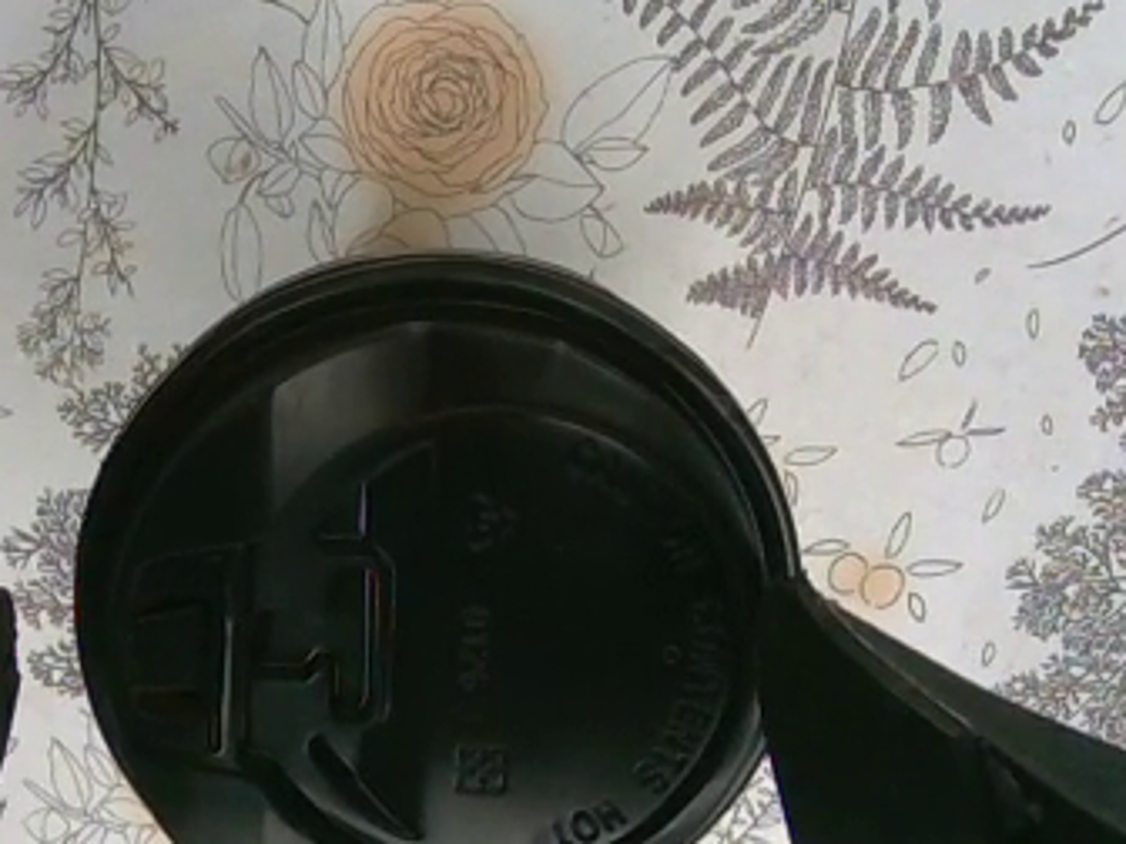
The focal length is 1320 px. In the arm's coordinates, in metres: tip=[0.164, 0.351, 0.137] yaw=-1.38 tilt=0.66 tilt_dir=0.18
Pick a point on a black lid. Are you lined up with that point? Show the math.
Black lid: at (437, 537)
Where the gripper would land if lowered vertically: (384, 619)
Error right in the image ≈ 0.006 m
Error up in the image ≈ 0.010 m
Image right, in the arm's axes = (cos(yaw), sin(yaw)) = (cos(-1.38), sin(-1.38)) = (0.190, -0.982)
Image up, in the arm's axes = (-sin(yaw), cos(yaw)) = (0.982, 0.190)
Move = error right × image right + error up × image up = 0.006 × (0.190, -0.982) + 0.010 × (0.982, 0.190) = (0.011, -0.004) m
New position = tip + move = (0.164, 0.351) + (0.011, -0.004) = (0.175, 0.347) m
Length of the move = √(0.011² + (-0.004)²) = 0.012 m
Lined up (within 0.02 m)? 0.012 < 0.02, so yes
